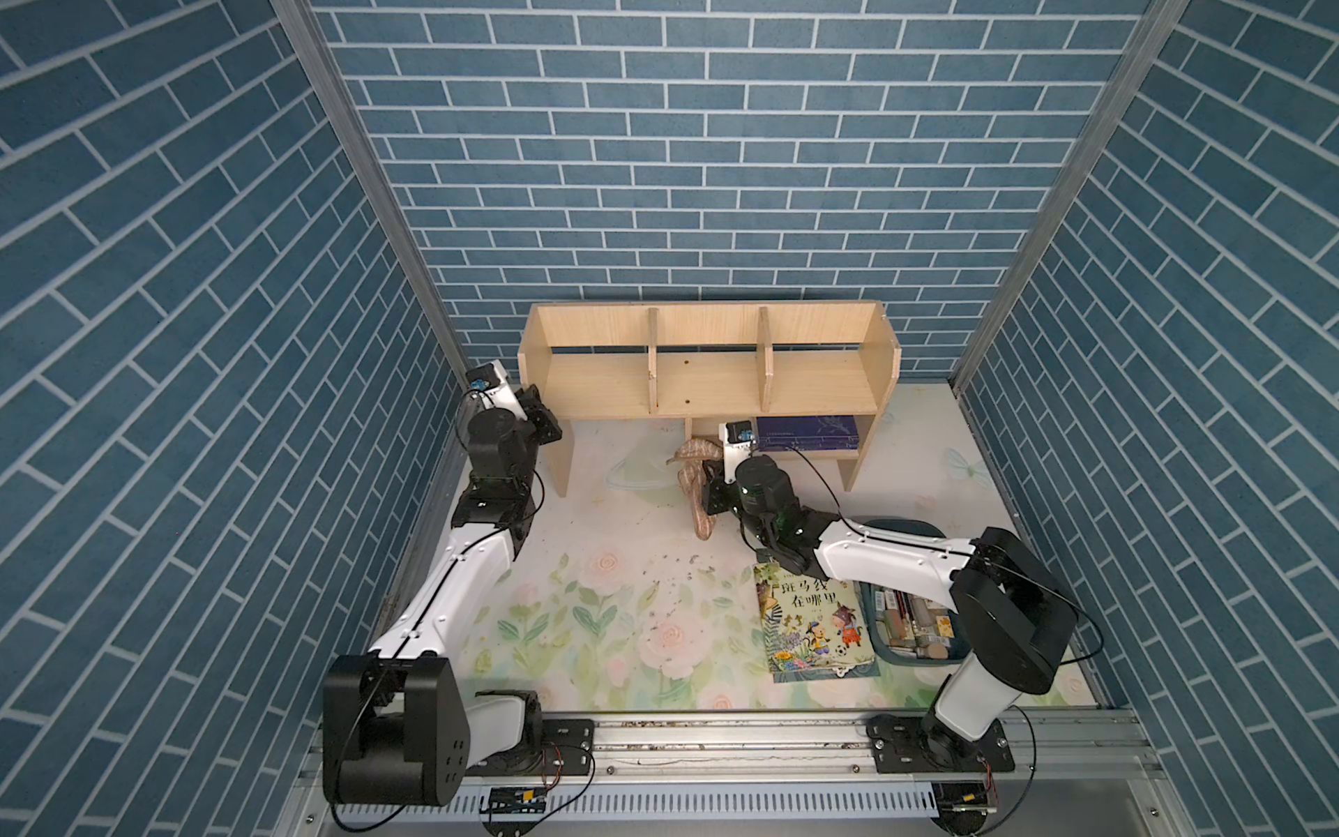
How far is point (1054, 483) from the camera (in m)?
0.955
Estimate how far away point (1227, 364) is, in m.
0.638
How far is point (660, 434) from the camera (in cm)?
113.8
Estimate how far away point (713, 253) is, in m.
1.010
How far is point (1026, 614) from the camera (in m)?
0.482
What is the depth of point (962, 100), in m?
0.807
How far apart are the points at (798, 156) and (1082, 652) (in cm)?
98.2
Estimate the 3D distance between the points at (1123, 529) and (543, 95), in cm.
112.8
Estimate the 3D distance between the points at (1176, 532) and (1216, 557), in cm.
5.7
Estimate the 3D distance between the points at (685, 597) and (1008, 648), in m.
0.543
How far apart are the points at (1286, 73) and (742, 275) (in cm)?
74.4
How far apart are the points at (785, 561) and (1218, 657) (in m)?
0.559
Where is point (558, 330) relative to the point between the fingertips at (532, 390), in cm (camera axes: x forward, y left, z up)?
6.6, -2.4, 10.5
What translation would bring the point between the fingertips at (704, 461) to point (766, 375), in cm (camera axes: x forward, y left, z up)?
-8.8, -9.1, 13.6
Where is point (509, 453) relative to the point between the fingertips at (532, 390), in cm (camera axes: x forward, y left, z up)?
-19.2, -3.3, -8.9
